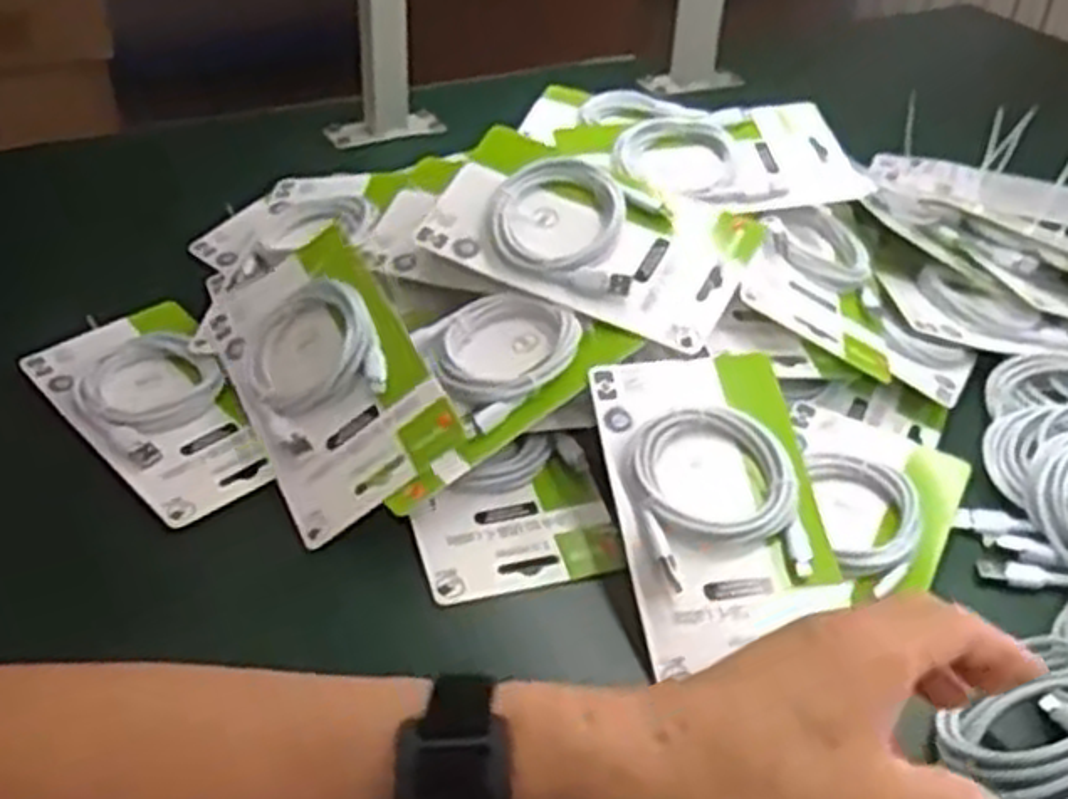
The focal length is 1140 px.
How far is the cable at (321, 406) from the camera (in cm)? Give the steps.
Edges: (254, 277), (383, 504)
True span ≈ 14.5 cm
Span in the image = √((383 − 254)² + (504 − 277)²) = 261 px
Distance from the camera = focal length × true span ÷ span in the image = 1140 × 14.5 ÷ 261 = 63.3 cm
